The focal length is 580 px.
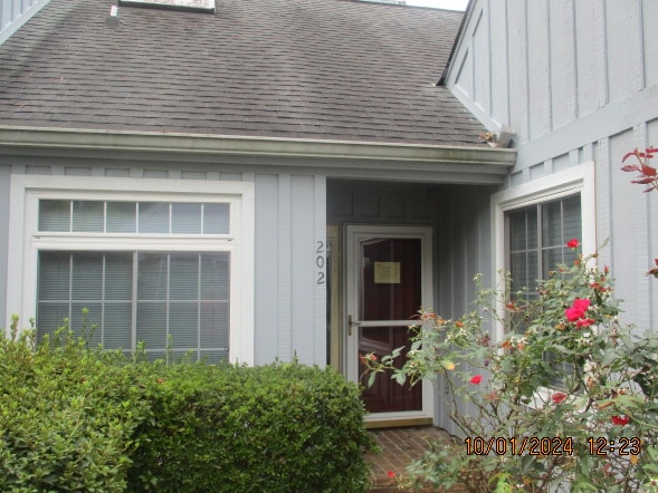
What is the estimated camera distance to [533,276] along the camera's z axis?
4.76 m

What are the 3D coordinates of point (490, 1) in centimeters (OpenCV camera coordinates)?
(157, -238, 562)

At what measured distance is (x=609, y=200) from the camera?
12.4ft

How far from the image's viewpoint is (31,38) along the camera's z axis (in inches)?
244

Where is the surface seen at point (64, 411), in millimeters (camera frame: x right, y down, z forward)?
(-1254, 781, 2721)

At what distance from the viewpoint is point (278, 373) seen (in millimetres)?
3893

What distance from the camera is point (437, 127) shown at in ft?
18.0

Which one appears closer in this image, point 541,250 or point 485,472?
point 485,472

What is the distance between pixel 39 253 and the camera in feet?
14.6

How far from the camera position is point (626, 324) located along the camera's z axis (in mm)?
3562

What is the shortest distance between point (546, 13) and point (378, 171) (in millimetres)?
1817

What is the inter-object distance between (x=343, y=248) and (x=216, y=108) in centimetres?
212

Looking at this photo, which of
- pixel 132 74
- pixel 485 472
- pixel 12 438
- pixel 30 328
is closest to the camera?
pixel 12 438

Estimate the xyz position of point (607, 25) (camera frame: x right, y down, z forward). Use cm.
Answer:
(186, -148, 387)

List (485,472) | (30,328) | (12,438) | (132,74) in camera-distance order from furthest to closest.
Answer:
(132,74) → (30,328) → (485,472) → (12,438)

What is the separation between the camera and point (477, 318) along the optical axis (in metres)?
3.32

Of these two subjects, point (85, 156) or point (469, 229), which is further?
point (469, 229)

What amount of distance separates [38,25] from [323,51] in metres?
3.27

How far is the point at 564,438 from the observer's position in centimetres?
265

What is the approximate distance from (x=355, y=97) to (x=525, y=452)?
3.88 m

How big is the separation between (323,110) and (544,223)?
2.24 meters

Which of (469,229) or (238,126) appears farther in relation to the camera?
(469,229)

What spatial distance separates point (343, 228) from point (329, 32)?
305cm
